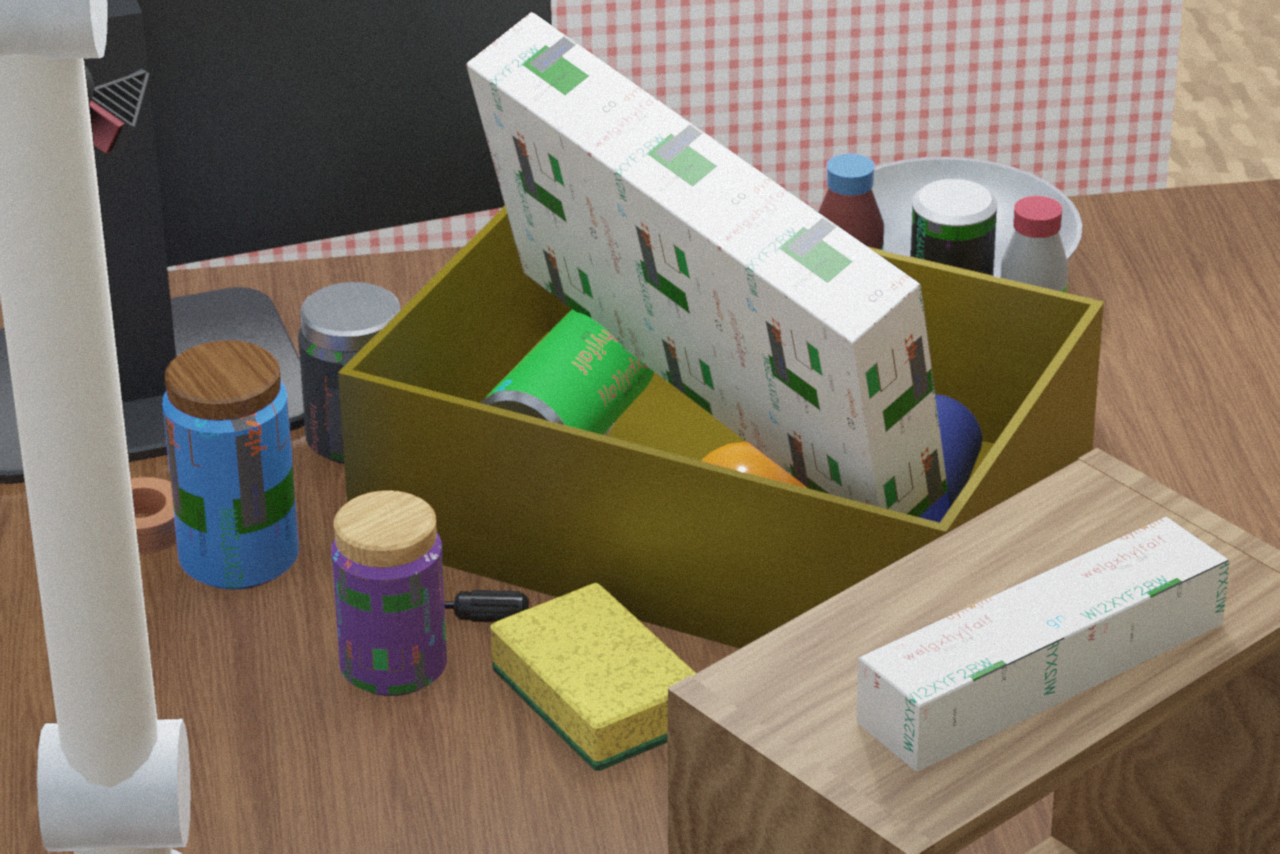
The picture puts the jar at (389, 593) at a depth of 1.94 m.
The distance from the jar at (389, 593) to pixel (613, 544) is 0.15 m.
Looking at pixel (175, 311) and the box at (712, 273), the camera sits closer to the box at (712, 273).
Judging by eye, pixel (228, 487) is 2.02 m from the camera.
Pixel (189, 379) has a depth from the camera of 2.01 m.
Pixel (366, 124) is at a depth of 2.20 m.
